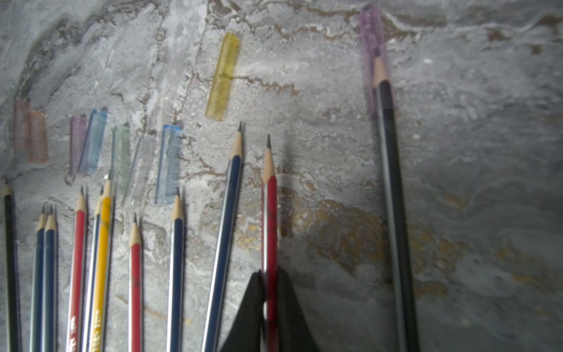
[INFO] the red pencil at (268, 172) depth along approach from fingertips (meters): 0.03
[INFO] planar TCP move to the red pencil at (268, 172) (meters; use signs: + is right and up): +0.00, +0.04
